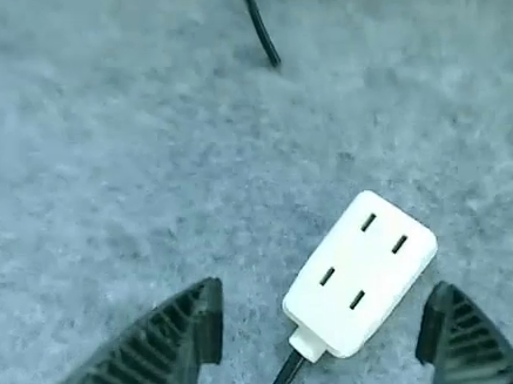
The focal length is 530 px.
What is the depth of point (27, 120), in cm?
24.8
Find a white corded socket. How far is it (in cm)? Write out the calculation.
Position in the image: (359, 273)
Endpoints: (299, 351), (404, 214)
Size in the image = sqrt((404 - 299)^2 + (351 - 214)^2) = 173 px
Physical size ≈ 5.6 cm
Distance from the camera = focal length * physical size / size in the image = 530 * 5.6 / 173 = 17.2 cm
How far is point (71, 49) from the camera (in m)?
0.256
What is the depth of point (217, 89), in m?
0.227
